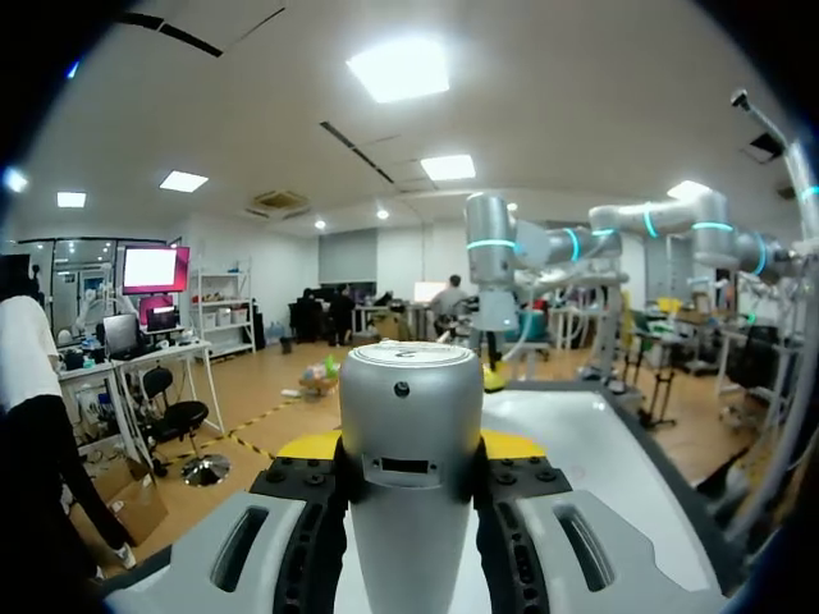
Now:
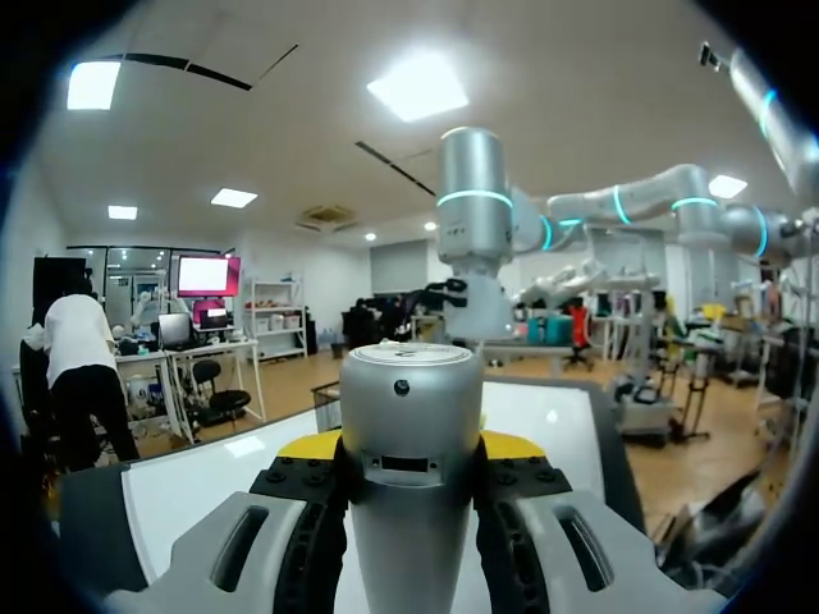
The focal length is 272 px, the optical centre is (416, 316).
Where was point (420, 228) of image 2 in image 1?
[372, 216]
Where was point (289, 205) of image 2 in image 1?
[240, 190]
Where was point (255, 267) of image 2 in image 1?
[201, 258]
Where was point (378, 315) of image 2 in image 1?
[326, 306]
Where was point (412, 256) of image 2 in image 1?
[362, 244]
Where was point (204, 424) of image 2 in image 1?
[159, 439]
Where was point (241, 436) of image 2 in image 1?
hidden
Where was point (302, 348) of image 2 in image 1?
[250, 343]
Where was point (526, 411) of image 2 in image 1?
[562, 422]
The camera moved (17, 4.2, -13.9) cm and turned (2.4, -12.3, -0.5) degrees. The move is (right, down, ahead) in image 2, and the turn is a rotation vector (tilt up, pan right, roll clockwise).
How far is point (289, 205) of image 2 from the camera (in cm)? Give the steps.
In image 1: (240, 190)
Lens distortion: too large to triangulate
Estimated depth ≈ 368.1 cm
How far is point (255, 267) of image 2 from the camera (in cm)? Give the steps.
In image 1: (201, 258)
Lens distortion: too large to triangulate
Estimated depth ≈ 443.1 cm
